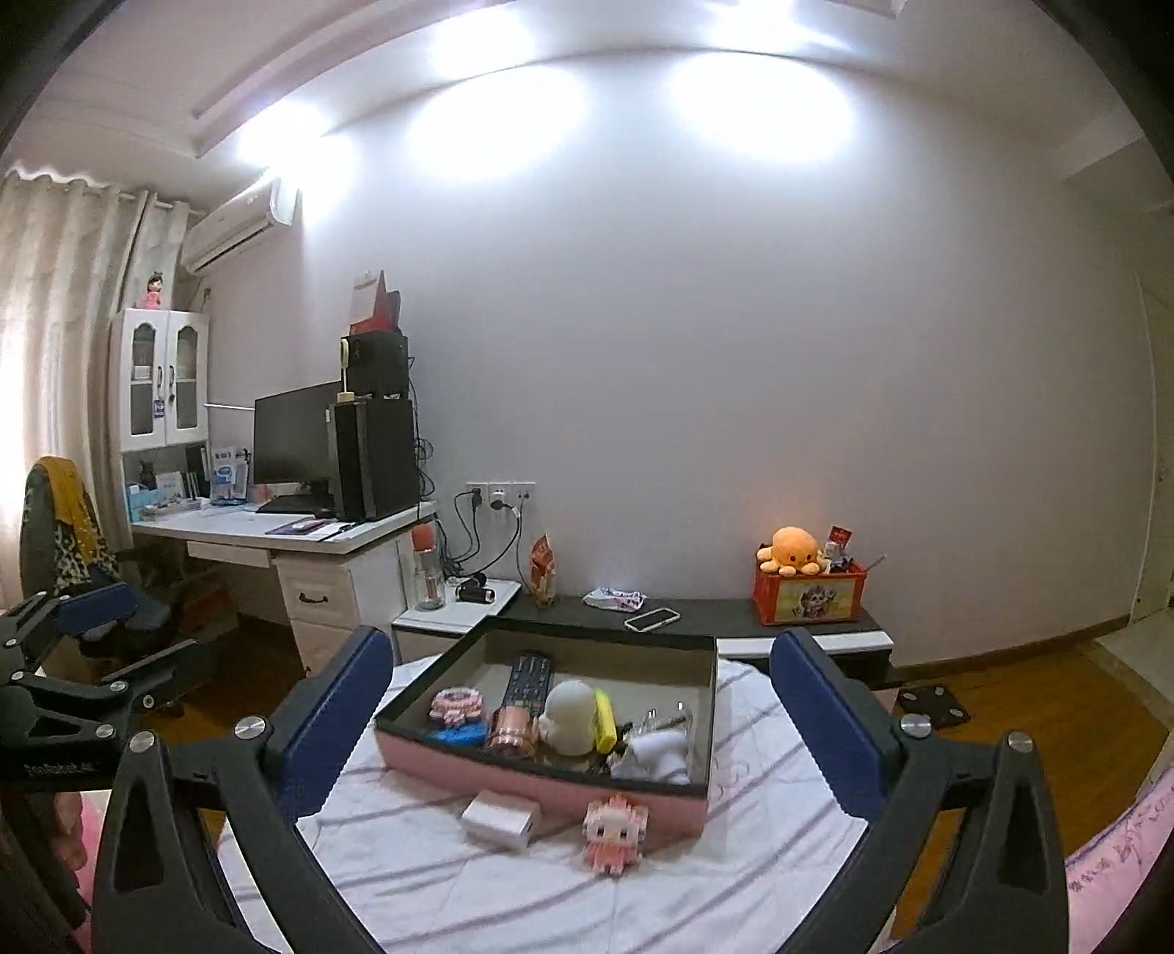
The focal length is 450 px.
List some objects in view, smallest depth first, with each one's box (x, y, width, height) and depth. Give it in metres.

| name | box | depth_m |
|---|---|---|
| pink cartoon figurine | [583, 794, 65, 82] | 0.241 |
| white small box | [461, 790, 80, 60] | 0.262 |
| white round plush toy | [539, 680, 57, 77] | 0.343 |
| yellow marker | [593, 688, 24, 67] | 0.358 |
| black remote control | [501, 653, 50, 65] | 0.433 |
| pink open box | [376, 618, 341, 216] | 0.478 |
| orange octopus plush toy | [756, 527, 70, 50] | 1.157 |
| red storage box | [753, 560, 114, 65] | 1.175 |
| black computer tower | [327, 396, 92, 126] | 1.213 |
| smartphone | [623, 608, 58, 25] | 1.289 |
| black computer monitor | [252, 382, 88, 132] | 1.439 |

